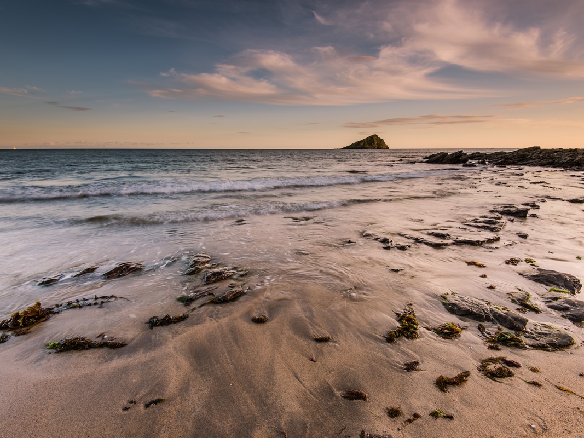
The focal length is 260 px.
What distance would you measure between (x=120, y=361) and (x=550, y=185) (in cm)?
2301

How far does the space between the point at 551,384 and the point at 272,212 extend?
338 inches

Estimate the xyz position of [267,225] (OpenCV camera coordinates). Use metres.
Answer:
(-0.77, 0.21, 8.30)

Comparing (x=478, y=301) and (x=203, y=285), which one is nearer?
(x=478, y=301)

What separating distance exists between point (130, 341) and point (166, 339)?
0.43m

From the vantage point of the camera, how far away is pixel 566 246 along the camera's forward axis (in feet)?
19.9

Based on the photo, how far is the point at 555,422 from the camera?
2092 millimetres

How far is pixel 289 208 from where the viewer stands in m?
10.8

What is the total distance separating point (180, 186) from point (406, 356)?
16209mm

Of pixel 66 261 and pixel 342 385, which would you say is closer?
pixel 342 385

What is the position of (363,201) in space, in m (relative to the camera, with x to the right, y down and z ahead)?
(3.32, -0.83, 12.31)

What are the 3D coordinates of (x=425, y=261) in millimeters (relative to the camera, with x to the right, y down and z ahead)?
(2724, 869, 5401)

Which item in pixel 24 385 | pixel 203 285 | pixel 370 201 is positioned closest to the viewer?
pixel 24 385

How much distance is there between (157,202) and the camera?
12.2 m

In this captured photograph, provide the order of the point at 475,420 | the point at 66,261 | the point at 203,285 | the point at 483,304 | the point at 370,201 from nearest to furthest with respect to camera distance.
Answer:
the point at 475,420, the point at 483,304, the point at 203,285, the point at 66,261, the point at 370,201

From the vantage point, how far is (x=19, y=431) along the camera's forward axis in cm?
217

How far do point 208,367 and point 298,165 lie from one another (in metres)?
36.3

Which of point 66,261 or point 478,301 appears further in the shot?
point 66,261

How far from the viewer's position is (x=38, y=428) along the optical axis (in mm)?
2199

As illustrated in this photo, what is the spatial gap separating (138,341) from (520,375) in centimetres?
414

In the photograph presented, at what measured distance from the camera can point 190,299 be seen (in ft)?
13.5

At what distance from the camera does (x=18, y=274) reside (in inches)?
200

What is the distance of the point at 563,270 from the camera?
4.79m
